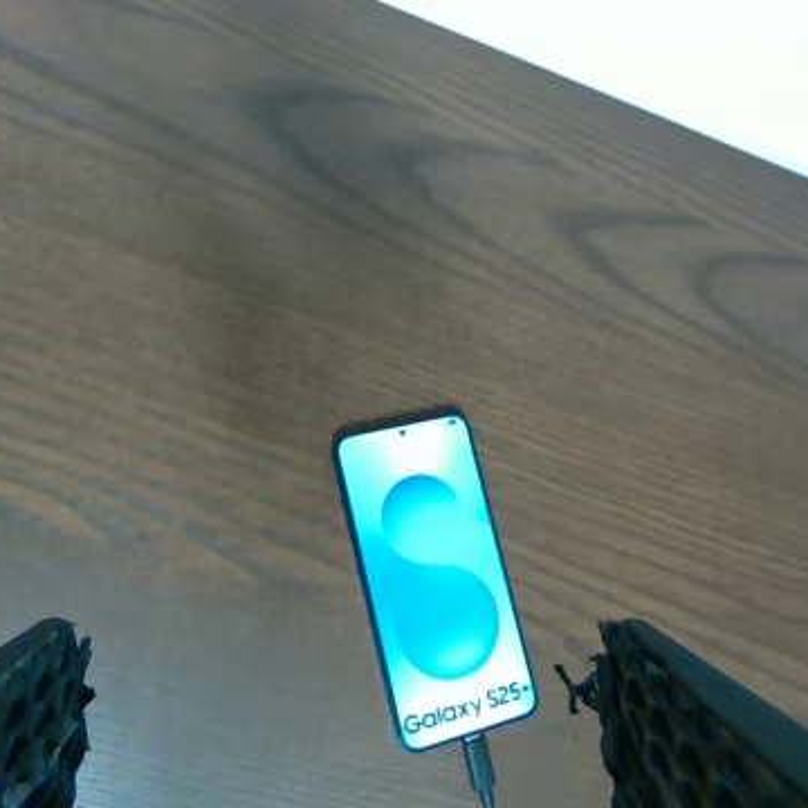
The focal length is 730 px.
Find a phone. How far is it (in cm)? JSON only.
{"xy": [407, 463], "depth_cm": 37.4}
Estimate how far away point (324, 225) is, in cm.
40.2
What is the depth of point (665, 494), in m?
0.42
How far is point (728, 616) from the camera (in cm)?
41.0
